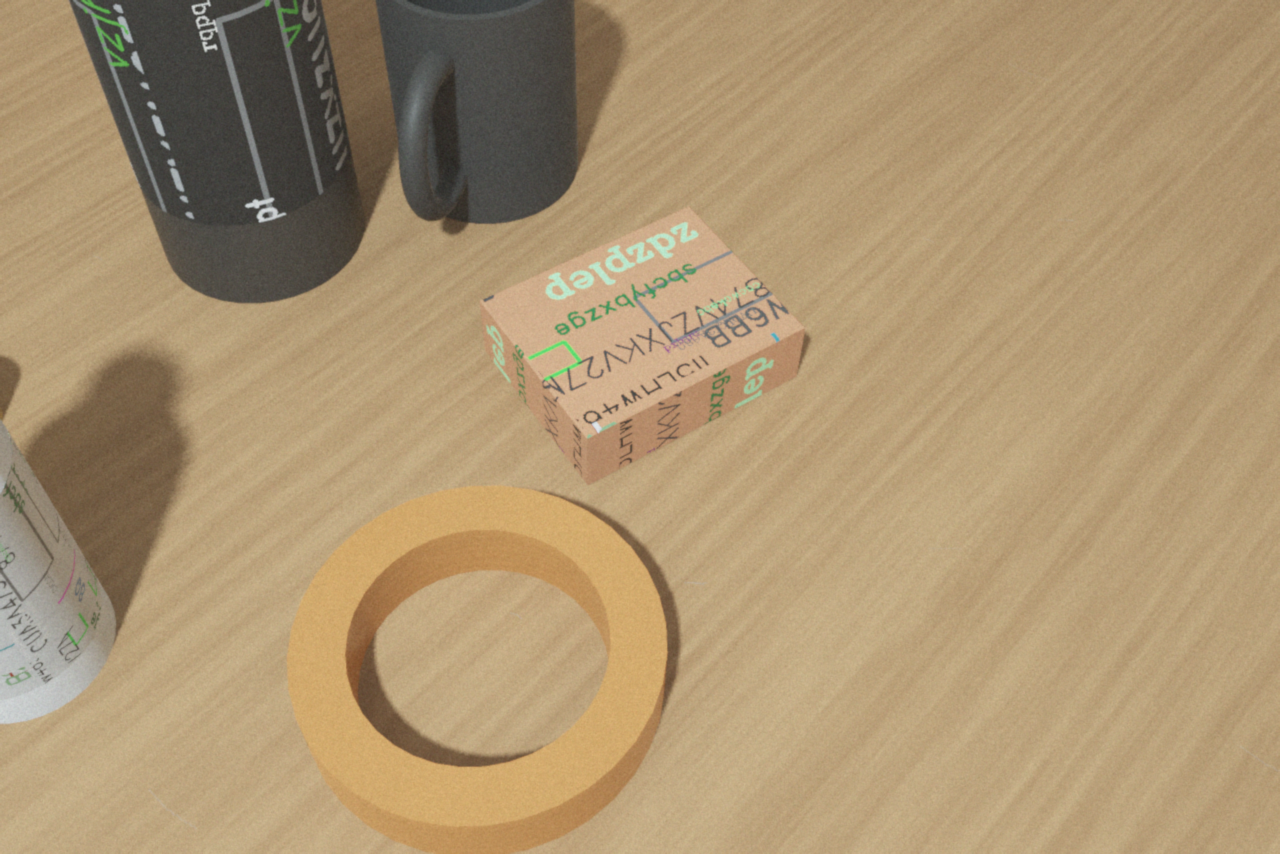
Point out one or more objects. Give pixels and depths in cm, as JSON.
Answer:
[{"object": "box", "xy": [640, 342], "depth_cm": 44.5}]

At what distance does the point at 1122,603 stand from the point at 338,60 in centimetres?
38.8

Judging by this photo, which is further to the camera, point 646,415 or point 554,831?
point 646,415

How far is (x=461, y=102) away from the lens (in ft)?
1.538

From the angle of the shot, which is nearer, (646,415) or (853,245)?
(646,415)

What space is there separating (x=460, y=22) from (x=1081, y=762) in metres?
0.305

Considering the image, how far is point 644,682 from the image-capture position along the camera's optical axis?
0.374 metres

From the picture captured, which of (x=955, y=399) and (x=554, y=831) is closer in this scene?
(x=554, y=831)

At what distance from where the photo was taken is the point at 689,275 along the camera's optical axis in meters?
0.464

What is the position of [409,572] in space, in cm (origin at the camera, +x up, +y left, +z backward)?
(-4.5, 7.1, -40.7)

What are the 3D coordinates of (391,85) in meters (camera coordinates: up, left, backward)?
(0.126, 0.092, -0.488)

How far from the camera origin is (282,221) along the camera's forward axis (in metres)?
0.462

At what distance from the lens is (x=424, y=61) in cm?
44.5

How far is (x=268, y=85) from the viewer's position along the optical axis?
42.0 cm

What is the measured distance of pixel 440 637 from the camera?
1.339 ft

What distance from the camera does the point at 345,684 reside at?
14.65 inches

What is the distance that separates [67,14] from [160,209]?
18.9 centimetres

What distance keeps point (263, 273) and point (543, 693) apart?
0.190 meters
